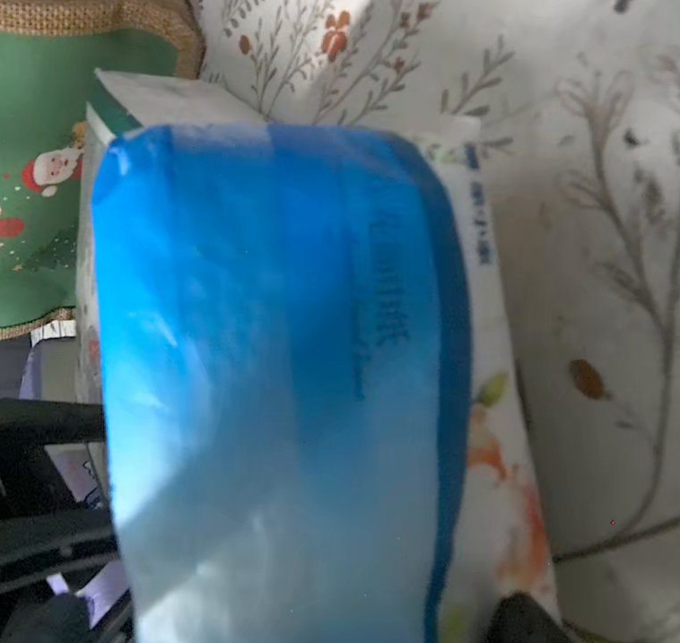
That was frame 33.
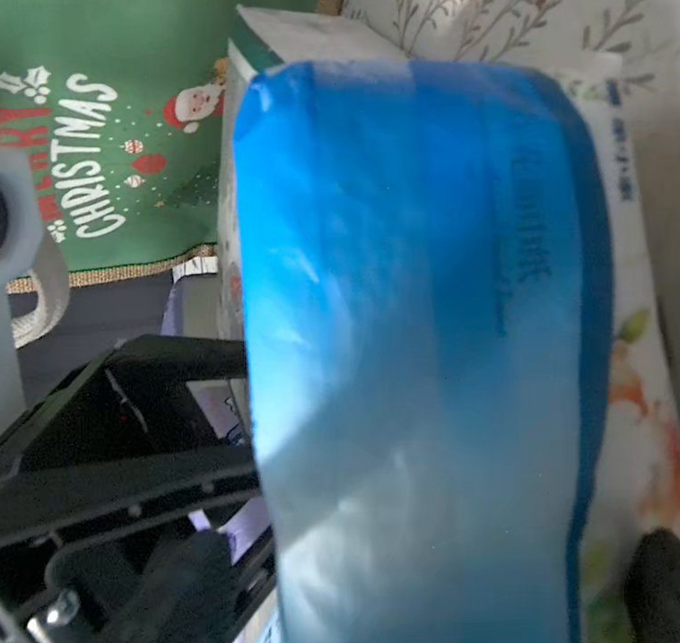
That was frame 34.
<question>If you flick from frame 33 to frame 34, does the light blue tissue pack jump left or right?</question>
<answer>right</answer>
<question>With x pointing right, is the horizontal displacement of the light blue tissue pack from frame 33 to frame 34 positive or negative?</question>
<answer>positive</answer>
